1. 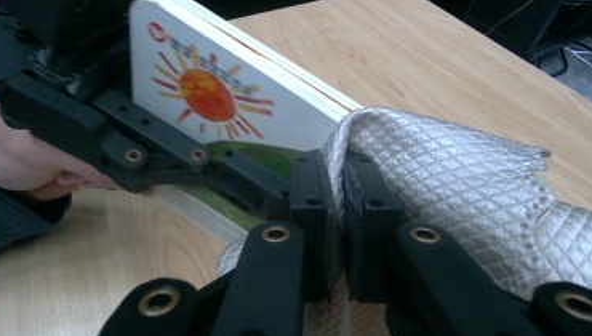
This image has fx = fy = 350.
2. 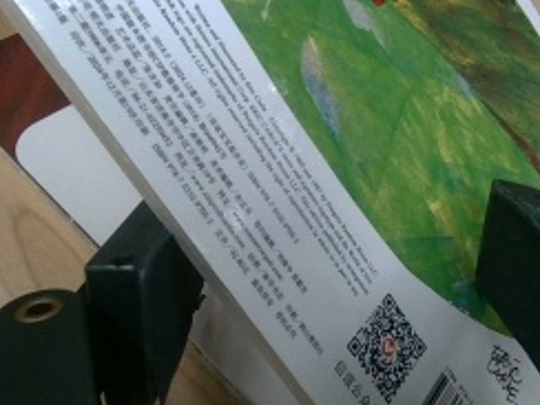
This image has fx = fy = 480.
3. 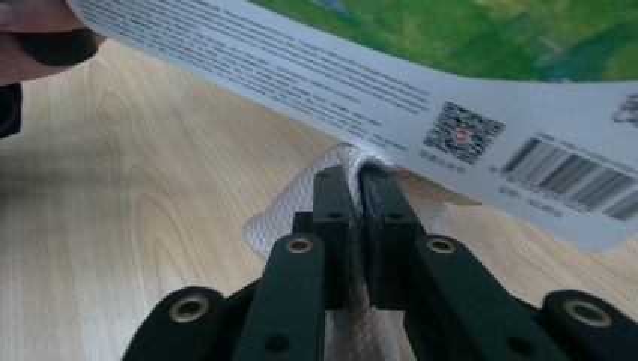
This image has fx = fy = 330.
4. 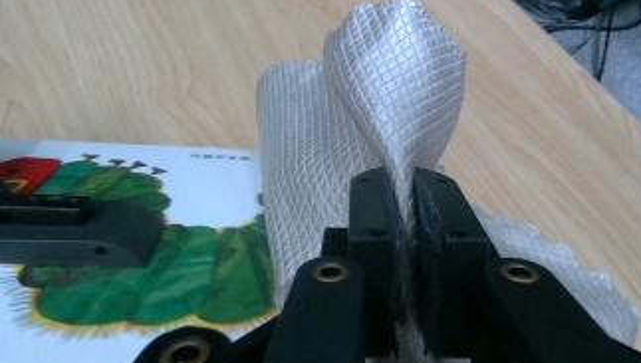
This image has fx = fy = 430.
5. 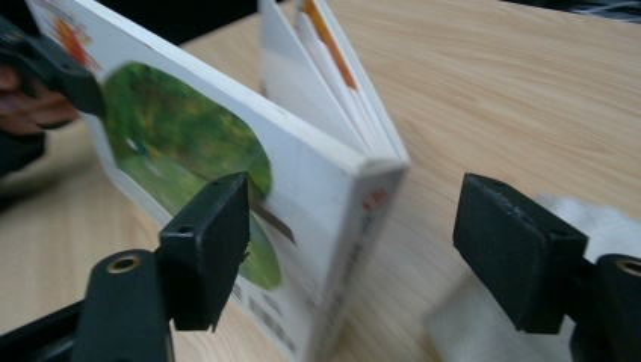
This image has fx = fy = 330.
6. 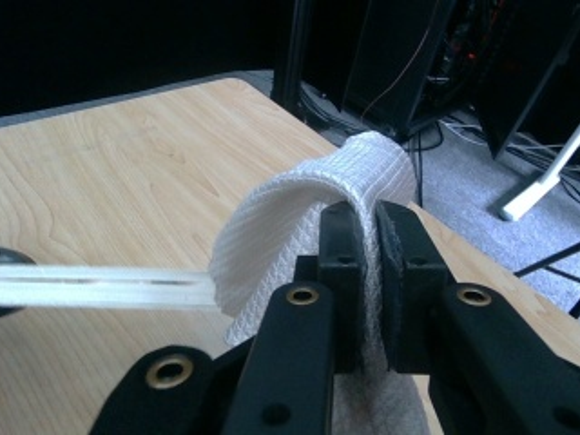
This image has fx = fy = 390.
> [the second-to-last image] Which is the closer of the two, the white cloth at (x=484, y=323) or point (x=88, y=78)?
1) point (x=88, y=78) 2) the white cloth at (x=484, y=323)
2)
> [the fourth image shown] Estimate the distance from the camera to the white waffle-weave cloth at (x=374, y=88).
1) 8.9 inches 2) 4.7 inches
2)
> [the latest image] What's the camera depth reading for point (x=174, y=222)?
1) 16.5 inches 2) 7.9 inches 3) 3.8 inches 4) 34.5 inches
1)
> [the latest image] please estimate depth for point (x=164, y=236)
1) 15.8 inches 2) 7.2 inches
1)
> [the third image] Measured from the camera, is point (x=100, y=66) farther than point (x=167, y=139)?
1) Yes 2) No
1)
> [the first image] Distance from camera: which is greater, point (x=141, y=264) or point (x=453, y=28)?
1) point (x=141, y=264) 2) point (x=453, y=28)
2)
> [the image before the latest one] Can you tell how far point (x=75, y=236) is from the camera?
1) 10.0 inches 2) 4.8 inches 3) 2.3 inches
1)
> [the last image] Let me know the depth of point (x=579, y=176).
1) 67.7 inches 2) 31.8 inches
1)
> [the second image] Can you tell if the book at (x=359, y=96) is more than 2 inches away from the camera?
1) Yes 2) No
1)
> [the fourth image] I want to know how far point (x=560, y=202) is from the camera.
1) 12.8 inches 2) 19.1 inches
1)
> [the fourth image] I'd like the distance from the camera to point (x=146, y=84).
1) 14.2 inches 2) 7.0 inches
1)
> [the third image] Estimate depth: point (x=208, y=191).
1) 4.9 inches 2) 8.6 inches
2)
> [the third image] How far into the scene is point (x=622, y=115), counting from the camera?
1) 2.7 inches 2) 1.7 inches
1)
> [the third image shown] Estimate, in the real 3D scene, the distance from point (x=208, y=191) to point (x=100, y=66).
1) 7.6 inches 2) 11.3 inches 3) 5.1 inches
1)
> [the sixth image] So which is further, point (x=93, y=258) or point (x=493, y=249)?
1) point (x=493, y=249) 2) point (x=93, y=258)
1)
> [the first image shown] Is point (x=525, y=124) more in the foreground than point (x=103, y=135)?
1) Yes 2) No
2)
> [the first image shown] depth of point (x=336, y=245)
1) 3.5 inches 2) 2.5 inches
1)
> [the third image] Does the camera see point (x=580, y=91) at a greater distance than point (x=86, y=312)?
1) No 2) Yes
1)
